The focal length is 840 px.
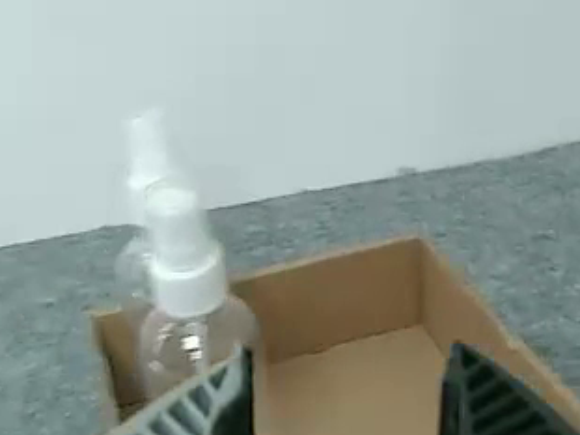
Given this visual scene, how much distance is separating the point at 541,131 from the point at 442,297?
232 millimetres

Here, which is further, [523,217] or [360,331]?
[523,217]

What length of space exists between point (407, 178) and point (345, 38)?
0.106 metres

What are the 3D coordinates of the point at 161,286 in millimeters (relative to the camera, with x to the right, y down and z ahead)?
(-40, 22, 267)

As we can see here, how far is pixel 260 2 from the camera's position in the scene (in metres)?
0.477

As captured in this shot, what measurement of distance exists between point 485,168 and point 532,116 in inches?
1.93

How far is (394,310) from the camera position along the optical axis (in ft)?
1.335

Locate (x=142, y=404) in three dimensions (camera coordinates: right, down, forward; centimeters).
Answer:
(-6.6, 8.4, 38.1)

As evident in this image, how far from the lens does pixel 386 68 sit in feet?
1.694

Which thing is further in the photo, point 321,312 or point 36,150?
point 36,150

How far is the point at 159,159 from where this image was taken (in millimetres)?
297

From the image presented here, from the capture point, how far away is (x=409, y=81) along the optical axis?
524 millimetres

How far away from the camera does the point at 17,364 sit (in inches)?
16.30

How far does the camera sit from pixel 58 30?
0.458m

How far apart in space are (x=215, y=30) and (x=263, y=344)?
0.617ft

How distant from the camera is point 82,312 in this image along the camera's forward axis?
1.465 ft

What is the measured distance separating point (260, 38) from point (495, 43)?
0.500 feet

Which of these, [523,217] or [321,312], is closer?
[321,312]

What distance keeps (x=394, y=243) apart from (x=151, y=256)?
153mm

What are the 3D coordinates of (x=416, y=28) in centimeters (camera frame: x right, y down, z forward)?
(7.7, -11.5, 50.9)

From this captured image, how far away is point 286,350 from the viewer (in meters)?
0.397
